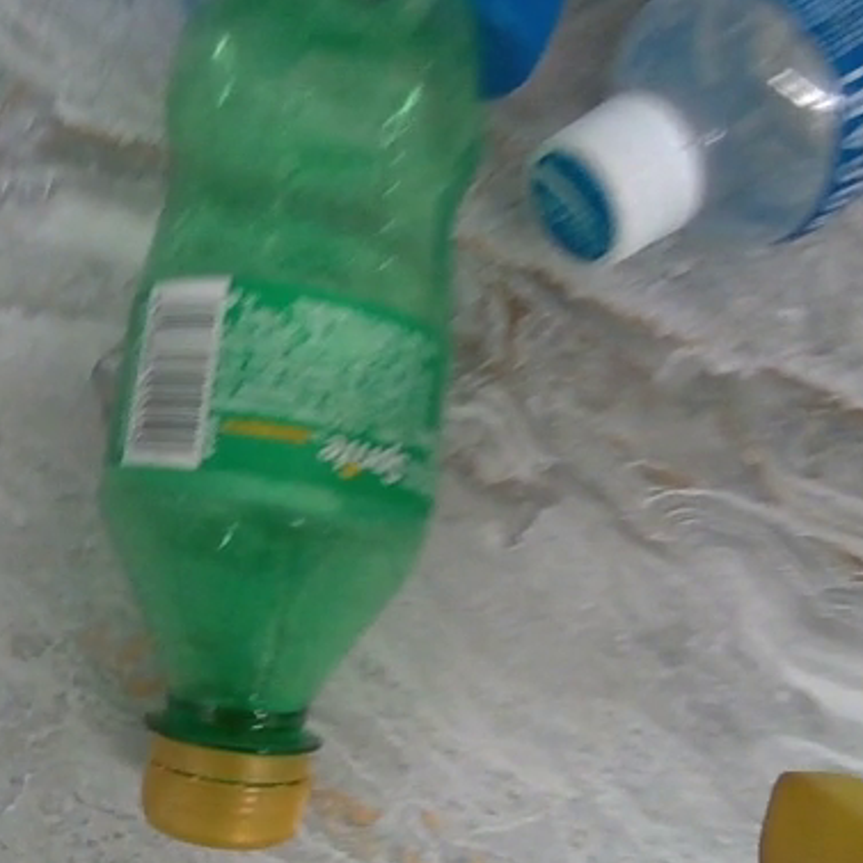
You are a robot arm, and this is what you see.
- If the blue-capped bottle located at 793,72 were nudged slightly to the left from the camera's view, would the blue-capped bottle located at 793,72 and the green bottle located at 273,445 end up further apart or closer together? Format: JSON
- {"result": "closer together"}
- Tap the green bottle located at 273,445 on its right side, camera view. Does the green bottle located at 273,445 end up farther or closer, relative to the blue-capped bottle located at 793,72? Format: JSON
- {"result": "farther"}
